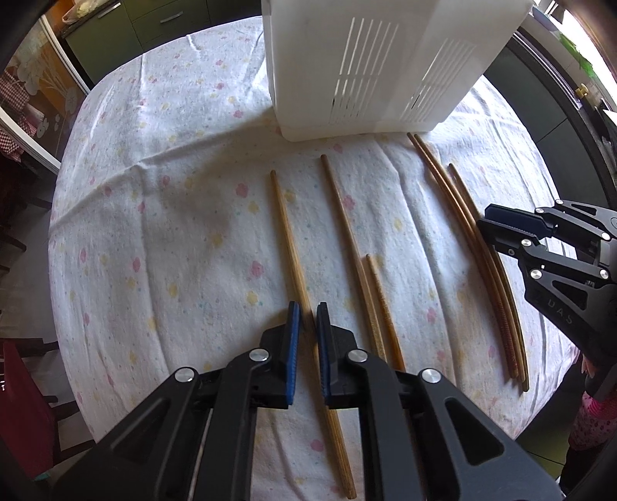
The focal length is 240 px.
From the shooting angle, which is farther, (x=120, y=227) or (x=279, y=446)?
(x=120, y=227)

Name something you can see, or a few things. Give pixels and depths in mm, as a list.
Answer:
- short chopstick (380, 292): 132 mm
- long chopstick (354, 251): 137 mm
- flowered tablecloth (154, 193): 137 mm

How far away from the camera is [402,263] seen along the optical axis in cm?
13.8

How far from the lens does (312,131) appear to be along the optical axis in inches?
5.62

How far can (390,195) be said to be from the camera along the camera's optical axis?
14.6 centimetres

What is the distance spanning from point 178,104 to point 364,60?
0.160 m

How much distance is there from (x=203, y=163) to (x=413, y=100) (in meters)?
0.146

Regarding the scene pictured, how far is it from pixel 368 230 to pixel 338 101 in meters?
0.080

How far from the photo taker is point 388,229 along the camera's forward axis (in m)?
0.142

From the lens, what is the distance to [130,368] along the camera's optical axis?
0.111 metres

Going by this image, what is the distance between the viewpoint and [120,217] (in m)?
0.131

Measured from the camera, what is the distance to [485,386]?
0.406ft

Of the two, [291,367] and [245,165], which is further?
[245,165]

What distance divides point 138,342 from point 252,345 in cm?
7.8

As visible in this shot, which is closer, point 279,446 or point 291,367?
point 291,367

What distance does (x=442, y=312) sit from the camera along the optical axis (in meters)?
0.134

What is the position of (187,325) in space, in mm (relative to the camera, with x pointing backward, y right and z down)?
(-122, -70, 43)

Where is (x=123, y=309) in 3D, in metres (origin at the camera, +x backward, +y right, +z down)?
(-0.119, -0.121, 0.038)
